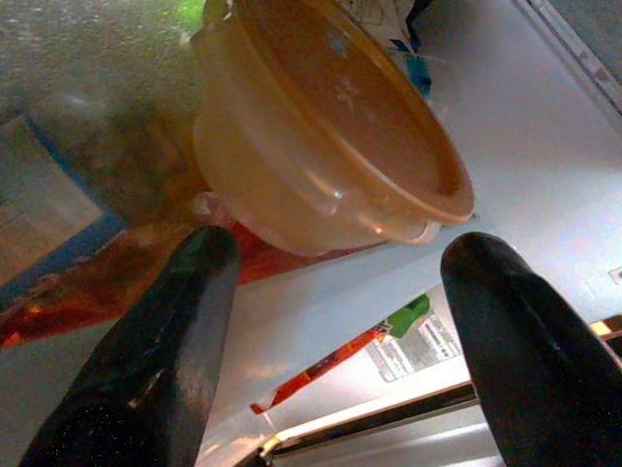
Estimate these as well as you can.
Comparing how far the spot at pixel [605, 411] and the spot at pixel [500, 291] are from the camera, the nearer is the spot at pixel [605, 411].
In camera coordinates, the spot at pixel [181, 281] has a depth of 7.3 centimetres.
Of the spot at pixel [481, 249] and the spot at pixel [520, 323], the one sitting further away is the spot at pixel [481, 249].
Of the spot at pixel [604, 349] and the spot at pixel [472, 307], the shallower in depth is the spot at pixel [604, 349].
Between the spot at pixel [520, 323] and the spot at pixel [605, 411], the distance is 1.9 centimetres.
